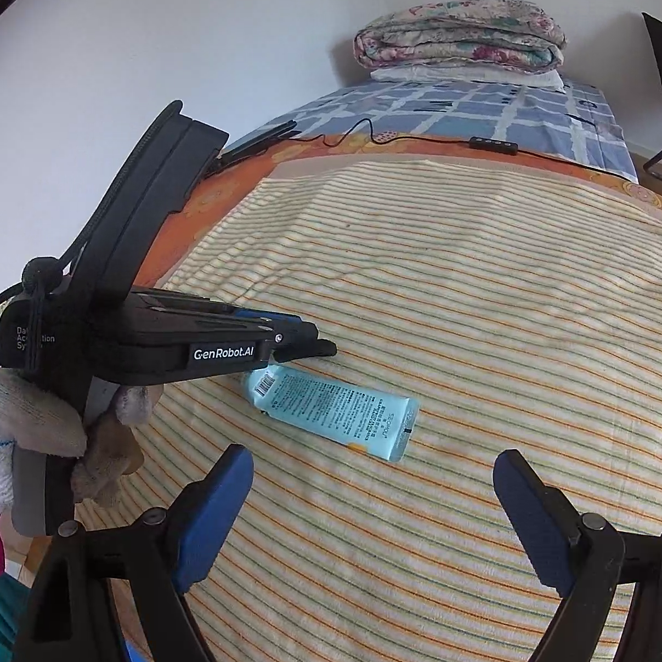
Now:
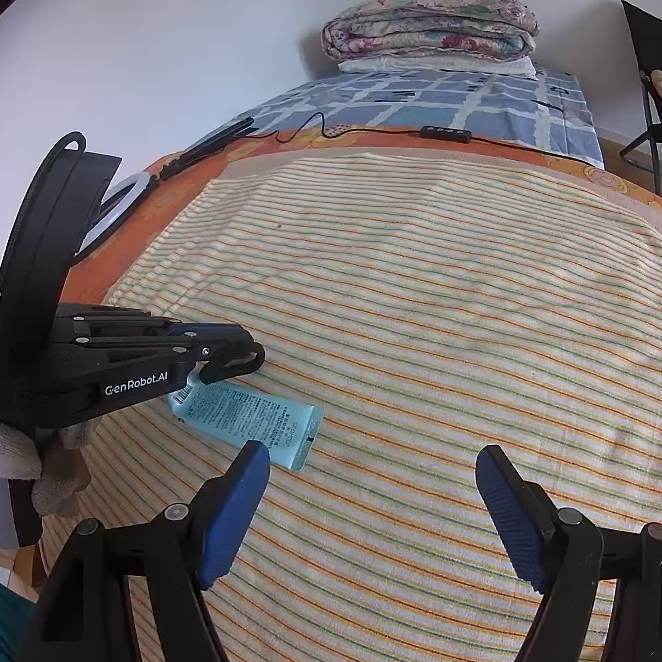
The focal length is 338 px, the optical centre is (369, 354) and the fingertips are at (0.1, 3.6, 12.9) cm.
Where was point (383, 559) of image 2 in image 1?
[485, 543]
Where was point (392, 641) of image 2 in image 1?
[492, 623]
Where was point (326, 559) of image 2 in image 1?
[428, 547]
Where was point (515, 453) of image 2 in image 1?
[592, 440]
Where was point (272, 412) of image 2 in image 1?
[367, 404]
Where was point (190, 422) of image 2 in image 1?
[275, 414]
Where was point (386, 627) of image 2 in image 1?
[487, 610]
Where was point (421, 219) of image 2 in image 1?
[489, 226]
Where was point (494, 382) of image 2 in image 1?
[573, 376]
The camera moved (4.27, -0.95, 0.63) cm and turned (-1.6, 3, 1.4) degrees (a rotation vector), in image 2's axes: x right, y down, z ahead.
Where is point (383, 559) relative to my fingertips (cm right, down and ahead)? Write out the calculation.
Match in image 1: (485, 543)
Lens distortion: too large to triangulate
Depth ≈ 13.3 cm
Right of the camera ≈ 0.6 cm
Down from the camera ≈ 9.3 cm
From the fingertips = (right, down, depth) − fingertips = (0.6, 9.3, 13.3) − (0.1, 3.6, 12.9) = (0.5, 5.7, 0.4) cm
If I closed now, would that point be between the fingertips? no
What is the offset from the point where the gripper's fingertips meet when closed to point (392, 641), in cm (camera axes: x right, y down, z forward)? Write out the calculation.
Match in image 1: (492, 623)
Lens distortion: too large to triangulate
Depth ≈ 11.0 cm
Right of the camera ≈ 1.0 cm
Down from the camera ≈ 12.8 cm
From the fingertips = (right, down, depth) − fingertips = (1.0, 12.8, 11.0) − (0.1, 3.6, 12.9) = (0.9, 9.2, -1.9) cm
If I closed now, would that point be between the fingertips? no
